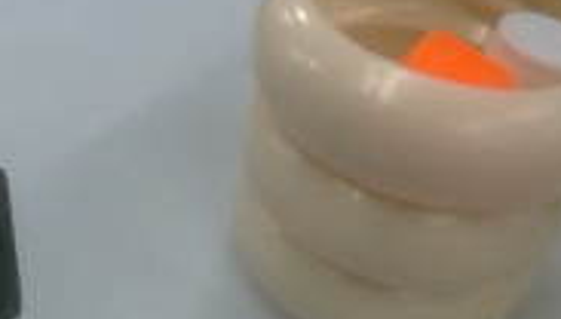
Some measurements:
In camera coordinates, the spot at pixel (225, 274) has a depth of 0.225 m.
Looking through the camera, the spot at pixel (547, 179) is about 0.155 m away.
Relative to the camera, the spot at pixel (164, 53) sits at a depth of 0.314 m.
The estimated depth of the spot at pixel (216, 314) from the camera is 0.213 m.
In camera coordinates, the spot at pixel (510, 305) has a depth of 0.204 m.
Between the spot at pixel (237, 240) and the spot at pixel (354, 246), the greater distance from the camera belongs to the spot at pixel (237, 240).
